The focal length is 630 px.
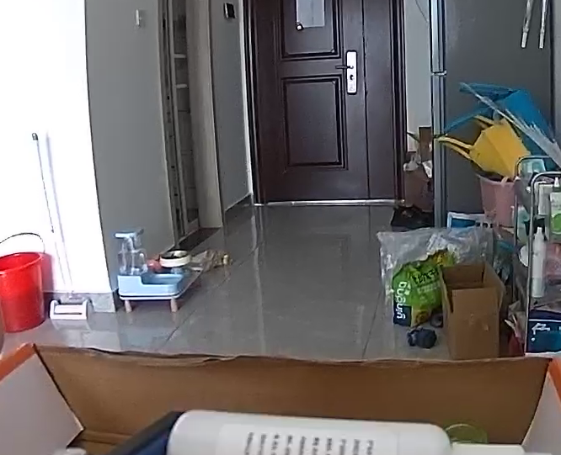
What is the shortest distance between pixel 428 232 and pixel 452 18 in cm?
98.0

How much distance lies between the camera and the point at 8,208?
280.9 centimetres

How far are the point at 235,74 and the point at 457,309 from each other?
298.1cm

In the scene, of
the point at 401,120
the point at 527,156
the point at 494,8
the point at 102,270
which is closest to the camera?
the point at 527,156

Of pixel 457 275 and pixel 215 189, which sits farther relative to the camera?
pixel 215 189

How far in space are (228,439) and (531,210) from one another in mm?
1776

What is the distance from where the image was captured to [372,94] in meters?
4.48

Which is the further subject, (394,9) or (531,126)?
(394,9)

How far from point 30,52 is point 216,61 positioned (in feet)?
5.42

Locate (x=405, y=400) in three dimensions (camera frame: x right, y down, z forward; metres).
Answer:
(0.068, 0.096, 0.333)

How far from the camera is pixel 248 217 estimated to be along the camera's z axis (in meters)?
4.51

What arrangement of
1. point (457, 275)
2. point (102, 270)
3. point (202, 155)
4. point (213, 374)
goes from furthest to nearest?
point (202, 155) → point (102, 270) → point (457, 275) → point (213, 374)

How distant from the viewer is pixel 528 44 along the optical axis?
2.58 metres

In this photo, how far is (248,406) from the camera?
35.6 cm

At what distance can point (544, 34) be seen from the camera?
2544mm

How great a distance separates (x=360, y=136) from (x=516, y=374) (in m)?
4.34

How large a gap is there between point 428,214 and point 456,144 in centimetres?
119.7

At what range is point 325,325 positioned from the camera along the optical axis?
254.2cm

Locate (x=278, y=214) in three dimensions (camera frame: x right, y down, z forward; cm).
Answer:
(-1.6, -8.9, 446.1)

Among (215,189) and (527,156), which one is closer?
(527,156)

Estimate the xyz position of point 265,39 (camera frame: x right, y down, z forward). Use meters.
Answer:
(-0.141, -1.399, 4.561)

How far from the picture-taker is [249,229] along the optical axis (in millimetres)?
4151

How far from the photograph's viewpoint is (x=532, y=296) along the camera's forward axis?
69.31 inches
